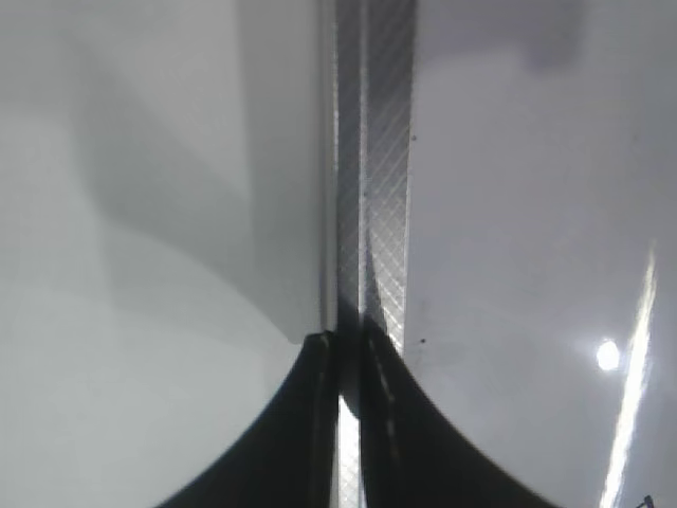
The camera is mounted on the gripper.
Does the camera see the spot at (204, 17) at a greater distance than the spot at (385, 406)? yes
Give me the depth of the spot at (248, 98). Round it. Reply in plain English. The spot at (248, 98) lies at roughly 12 centimetres from the camera.
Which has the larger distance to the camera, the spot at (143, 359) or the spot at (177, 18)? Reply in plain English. In this photo, of the spot at (143, 359) and the spot at (177, 18), the more distant one is the spot at (143, 359).
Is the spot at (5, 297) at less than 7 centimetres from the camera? no
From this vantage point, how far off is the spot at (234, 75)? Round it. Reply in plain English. As far as I can tell, the spot at (234, 75) is 12 centimetres from the camera.
